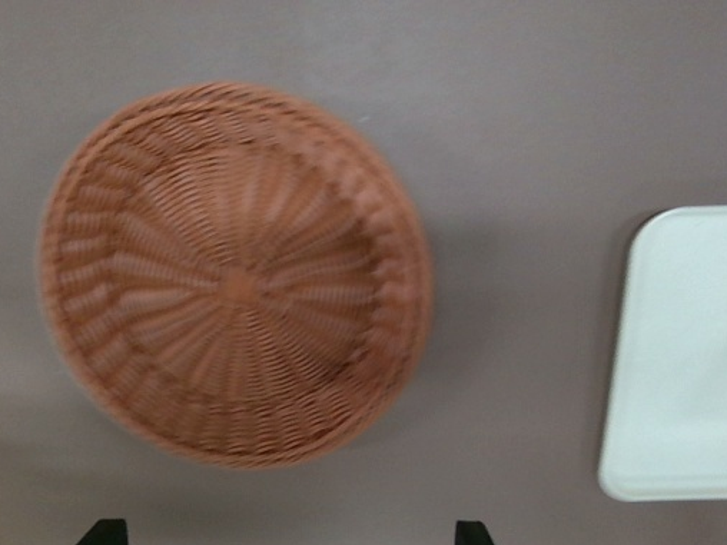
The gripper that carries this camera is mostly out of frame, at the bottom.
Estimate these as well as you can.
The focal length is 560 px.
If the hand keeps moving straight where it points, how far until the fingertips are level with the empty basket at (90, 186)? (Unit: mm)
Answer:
263mm.
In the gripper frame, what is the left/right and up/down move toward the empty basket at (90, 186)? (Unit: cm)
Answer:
16.5cm to the left, 13.0cm up.
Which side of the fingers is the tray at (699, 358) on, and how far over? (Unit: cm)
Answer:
32.4cm to the right.
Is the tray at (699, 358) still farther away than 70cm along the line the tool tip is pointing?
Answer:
No.
